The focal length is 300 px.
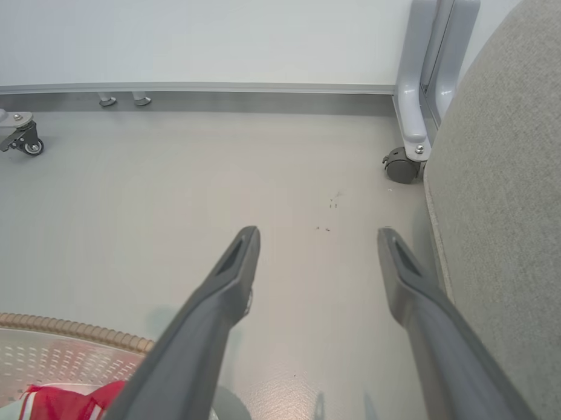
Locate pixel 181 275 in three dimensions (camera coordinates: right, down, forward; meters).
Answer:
(-0.138, 0.092, 0.424)

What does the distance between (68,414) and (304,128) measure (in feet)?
1.793

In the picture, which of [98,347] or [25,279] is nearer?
[98,347]

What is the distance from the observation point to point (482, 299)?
0.194 meters

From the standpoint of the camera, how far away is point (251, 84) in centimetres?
59.9

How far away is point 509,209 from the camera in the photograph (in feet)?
0.566

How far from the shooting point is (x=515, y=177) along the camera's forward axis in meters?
0.171

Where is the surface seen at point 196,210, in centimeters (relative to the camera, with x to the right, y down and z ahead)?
(-13.6, 0.2, 49.7)

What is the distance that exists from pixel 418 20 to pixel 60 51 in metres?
0.670

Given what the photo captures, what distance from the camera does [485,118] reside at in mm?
215

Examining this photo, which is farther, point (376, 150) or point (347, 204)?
point (376, 150)

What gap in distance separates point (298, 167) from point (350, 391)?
35.9 centimetres

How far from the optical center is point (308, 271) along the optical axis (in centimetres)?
40.6

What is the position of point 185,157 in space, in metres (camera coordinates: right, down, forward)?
(-0.181, -0.100, 0.587)

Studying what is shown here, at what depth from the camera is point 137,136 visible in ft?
2.119

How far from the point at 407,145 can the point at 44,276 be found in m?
0.583

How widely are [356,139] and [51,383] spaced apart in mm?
564

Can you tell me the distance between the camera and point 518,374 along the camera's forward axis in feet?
0.496

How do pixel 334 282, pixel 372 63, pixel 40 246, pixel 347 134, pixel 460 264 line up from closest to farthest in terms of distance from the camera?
pixel 460 264 → pixel 334 282 → pixel 40 246 → pixel 372 63 → pixel 347 134

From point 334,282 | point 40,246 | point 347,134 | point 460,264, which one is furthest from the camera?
point 347,134

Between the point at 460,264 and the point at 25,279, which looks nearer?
the point at 460,264

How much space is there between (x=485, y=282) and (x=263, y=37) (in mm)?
519

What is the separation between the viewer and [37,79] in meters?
0.657
